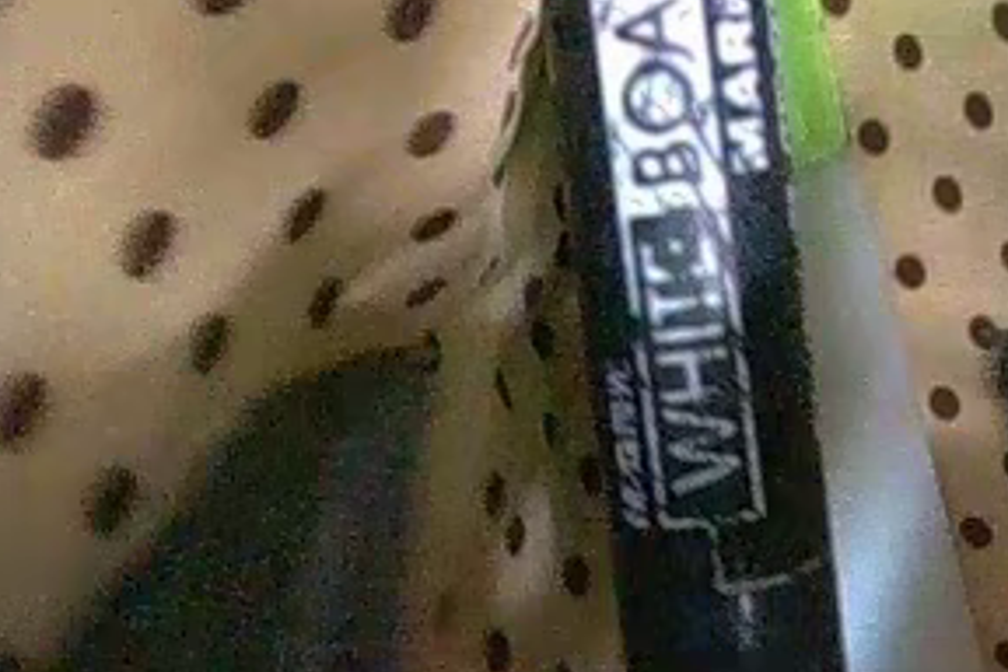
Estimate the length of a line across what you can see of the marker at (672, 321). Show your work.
True size ≈ 1.8 cm
Opposite edges: (585, 331), (798, 308)
Size in the image = √((798 - 585)² + (331 - 308)²) = 214 px
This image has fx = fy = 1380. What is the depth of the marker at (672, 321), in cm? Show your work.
Depth = focal length × true size / size in the image = 1380 × 1.8 / 214 = 11.6 cm
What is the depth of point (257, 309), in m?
0.088
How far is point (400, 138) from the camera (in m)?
0.096
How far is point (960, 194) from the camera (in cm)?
13.1
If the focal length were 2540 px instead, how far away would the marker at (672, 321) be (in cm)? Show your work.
Depth = focal length × true size / size in the image = 2540 × 1.8 / 214 = 21.4 cm
